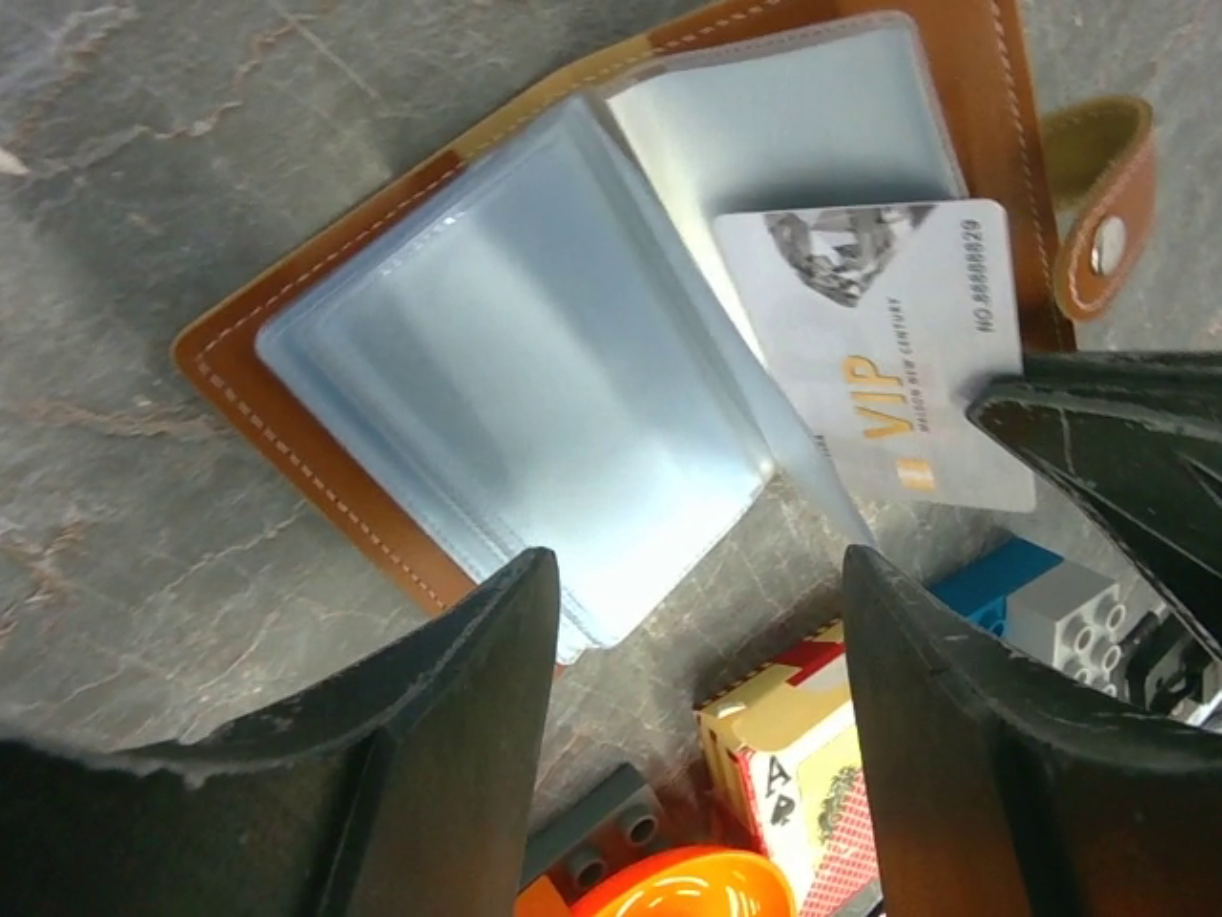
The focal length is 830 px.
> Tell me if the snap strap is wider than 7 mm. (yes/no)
Yes
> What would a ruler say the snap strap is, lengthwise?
36 mm
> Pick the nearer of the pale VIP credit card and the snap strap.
The snap strap
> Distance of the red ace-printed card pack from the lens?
224 mm
